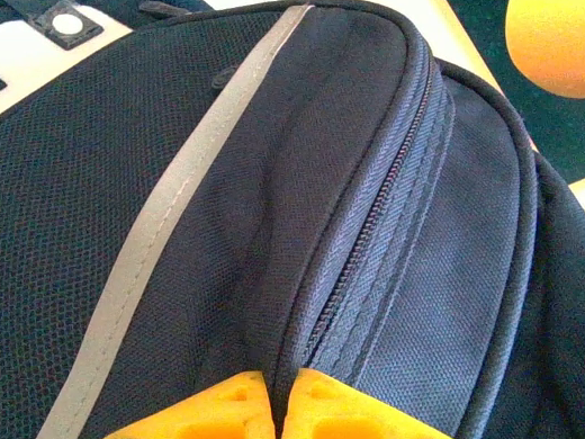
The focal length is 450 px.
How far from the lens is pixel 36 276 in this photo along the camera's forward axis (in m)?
0.136

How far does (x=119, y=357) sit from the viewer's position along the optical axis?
0.392ft

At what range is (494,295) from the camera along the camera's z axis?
0.127 meters

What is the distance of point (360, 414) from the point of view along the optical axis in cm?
7.2

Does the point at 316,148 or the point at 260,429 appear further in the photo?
the point at 316,148

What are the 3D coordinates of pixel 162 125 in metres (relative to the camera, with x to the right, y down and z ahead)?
(-0.047, -0.034, 0.159)

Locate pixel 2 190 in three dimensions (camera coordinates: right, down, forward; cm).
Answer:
(-10.4, -1.0, 15.2)

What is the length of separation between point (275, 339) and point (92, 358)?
0.064 m

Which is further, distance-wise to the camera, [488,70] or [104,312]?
[488,70]

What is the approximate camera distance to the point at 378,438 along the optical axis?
0.068 metres

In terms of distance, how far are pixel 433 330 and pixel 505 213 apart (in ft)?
0.156

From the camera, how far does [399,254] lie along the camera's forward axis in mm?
115

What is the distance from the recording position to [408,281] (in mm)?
118

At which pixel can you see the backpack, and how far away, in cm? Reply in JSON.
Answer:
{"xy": [75, 242], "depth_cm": 14.1}

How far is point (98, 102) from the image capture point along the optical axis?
17.0cm

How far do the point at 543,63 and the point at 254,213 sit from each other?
0.509 m

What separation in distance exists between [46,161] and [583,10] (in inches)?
21.11

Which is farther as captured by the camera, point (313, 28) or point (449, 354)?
point (313, 28)
